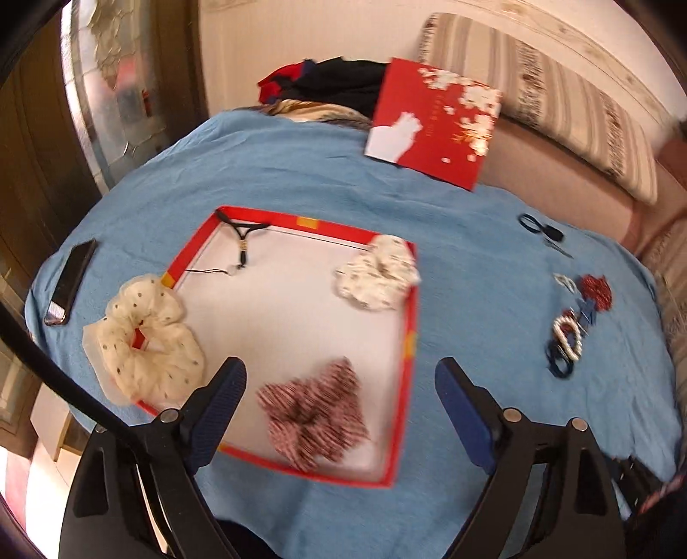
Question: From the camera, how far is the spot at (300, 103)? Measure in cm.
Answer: It's roughly 57.7 cm from the lens.

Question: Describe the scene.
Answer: A surface covered with cloth holds a shallow box with fabric scrunchies and a black cord in and on it. Around it are a phone, a lid with white floral designs, and a small group of hair ties and beaded accessories. Dark gripper fingers reach in from the bottom, and a striped cushion and some folded clothes are at the back.

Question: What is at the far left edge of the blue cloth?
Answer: A smartphone

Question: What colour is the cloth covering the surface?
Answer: Blue

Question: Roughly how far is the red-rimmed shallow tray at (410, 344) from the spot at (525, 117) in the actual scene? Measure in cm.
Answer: roughly 55.3 cm

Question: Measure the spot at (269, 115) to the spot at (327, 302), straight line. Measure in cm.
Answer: 58.0 cm or so.

